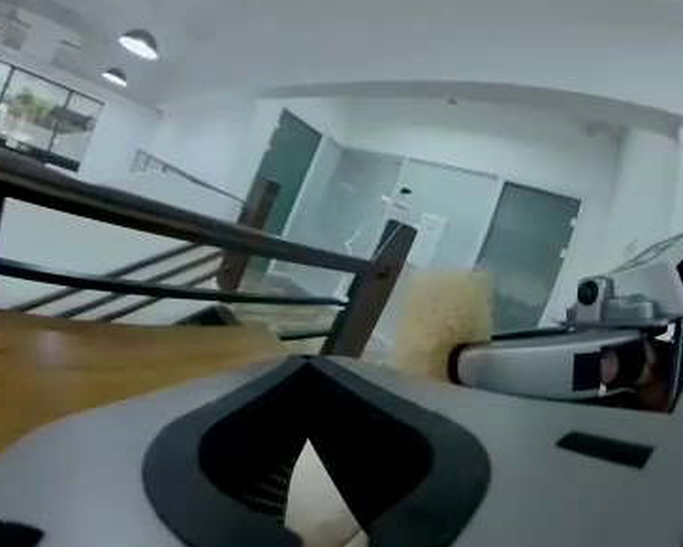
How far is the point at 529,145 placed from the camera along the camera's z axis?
9.244 ft

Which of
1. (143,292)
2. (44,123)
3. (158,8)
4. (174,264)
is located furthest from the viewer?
(44,123)

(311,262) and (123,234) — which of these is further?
(123,234)

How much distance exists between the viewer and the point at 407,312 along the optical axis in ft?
0.542

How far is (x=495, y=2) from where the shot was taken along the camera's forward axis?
1.194 metres

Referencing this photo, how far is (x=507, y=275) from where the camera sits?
303.0cm

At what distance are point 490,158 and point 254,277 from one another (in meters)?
3.612

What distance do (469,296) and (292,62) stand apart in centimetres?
290.5

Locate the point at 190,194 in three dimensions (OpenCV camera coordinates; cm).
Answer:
(-123.4, -62.0, 206.5)

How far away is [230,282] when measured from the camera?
2584mm

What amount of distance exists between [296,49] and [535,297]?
11.632 feet

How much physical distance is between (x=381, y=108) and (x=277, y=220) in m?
2.332

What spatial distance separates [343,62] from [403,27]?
54.5 cm

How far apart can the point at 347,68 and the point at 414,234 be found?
138.7cm

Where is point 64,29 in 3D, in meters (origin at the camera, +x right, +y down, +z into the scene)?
(-5.210, -4.401, 2.569)

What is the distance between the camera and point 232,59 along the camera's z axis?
2860 mm

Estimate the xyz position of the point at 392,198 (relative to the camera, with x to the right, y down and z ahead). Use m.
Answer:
(0.718, -1.022, 3.833)

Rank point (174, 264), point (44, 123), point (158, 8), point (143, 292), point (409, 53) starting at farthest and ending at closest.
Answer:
1. point (44, 123)
2. point (158, 8)
3. point (174, 264)
4. point (409, 53)
5. point (143, 292)

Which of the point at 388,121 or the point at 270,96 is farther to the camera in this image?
the point at 388,121

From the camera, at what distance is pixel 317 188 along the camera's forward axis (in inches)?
170.78

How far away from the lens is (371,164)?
4.048 metres

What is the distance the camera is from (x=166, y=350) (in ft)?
1.892

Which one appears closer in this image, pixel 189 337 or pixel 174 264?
pixel 189 337
